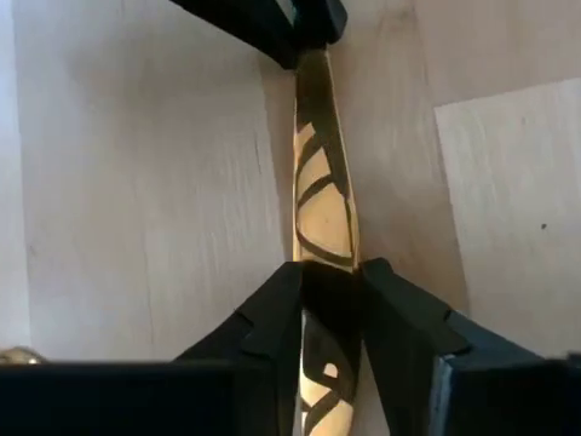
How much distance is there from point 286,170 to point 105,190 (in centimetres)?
6.2

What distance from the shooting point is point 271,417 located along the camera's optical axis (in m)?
0.061

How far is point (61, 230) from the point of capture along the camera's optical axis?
0.133 m

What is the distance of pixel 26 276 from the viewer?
0.442 feet

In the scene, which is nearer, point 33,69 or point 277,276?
point 277,276

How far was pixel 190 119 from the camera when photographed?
0.411ft

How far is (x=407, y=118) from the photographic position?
10.9cm

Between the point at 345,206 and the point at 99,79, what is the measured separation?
0.316ft

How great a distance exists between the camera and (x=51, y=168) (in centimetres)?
13.6

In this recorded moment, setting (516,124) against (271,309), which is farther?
(516,124)

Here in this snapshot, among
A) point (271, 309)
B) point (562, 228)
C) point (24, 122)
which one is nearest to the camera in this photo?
point (271, 309)

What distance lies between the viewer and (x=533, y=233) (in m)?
0.099

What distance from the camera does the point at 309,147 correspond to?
10.9 centimetres

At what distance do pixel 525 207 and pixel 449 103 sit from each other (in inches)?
1.34

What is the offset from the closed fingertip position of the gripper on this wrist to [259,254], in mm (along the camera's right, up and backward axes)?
(-20, 8, -7)

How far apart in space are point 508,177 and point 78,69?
0.142 meters

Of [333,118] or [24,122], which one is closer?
[333,118]

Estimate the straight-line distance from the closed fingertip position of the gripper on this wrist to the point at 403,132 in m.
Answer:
0.047

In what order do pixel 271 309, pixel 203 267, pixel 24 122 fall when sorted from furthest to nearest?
pixel 24 122 → pixel 203 267 → pixel 271 309

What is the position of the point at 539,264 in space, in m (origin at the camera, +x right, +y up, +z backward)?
(0.063, -0.012, -0.098)

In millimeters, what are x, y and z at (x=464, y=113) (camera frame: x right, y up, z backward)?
(47, 28, -106)

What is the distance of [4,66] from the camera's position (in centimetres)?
14.6

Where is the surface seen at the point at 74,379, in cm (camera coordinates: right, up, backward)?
(-1.9, -1.4, -3.4)

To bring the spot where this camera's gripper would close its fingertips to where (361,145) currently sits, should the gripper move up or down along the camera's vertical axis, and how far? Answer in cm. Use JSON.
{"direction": "up", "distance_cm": 3.9}

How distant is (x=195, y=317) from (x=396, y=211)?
2.63 inches

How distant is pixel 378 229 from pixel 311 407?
0.165 ft

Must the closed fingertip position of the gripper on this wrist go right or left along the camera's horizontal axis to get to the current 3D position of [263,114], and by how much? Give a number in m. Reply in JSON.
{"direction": "left", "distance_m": 0.019}
